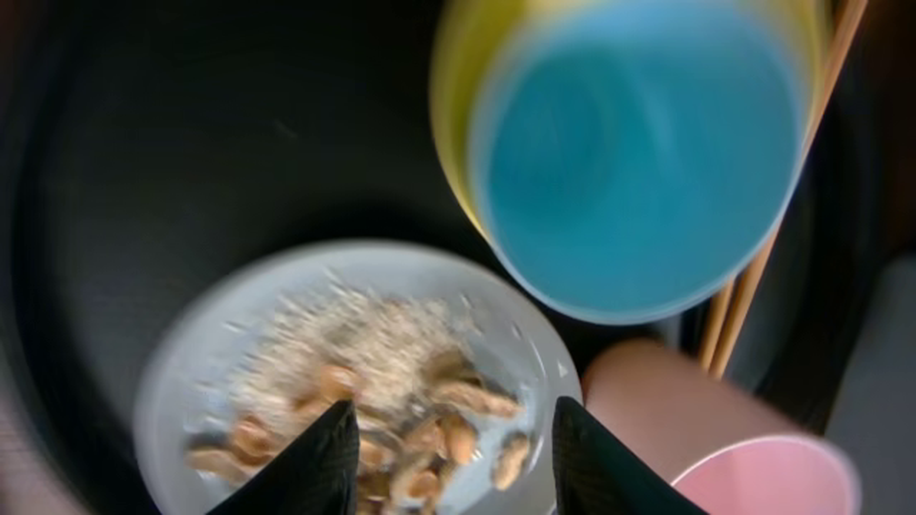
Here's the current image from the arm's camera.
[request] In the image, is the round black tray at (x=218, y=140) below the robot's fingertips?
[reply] No.
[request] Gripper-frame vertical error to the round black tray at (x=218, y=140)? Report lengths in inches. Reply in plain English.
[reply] The TCP, moving up or down in the tool frame to center on the round black tray at (x=218, y=140), needs to go 1.4 in up.
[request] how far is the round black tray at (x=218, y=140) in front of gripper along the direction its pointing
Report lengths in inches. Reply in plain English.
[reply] Only counting the approach direction, the round black tray at (x=218, y=140) is forward of the fingertip plane by 4.2 in.
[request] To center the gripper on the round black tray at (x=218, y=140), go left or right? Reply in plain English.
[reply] The lateral correction needed for the round black tray at (x=218, y=140) is to the left.
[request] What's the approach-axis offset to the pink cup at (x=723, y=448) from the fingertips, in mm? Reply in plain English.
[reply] Ignoring sideways offset, the pink cup at (x=723, y=448) is ahead of the fingertips along the approach axis by 30 mm.
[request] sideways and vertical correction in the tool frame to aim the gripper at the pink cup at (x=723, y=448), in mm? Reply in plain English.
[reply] To center the pink cup at (x=723, y=448) on the tool axis, the gripper moves 81 mm right and 41 mm down.
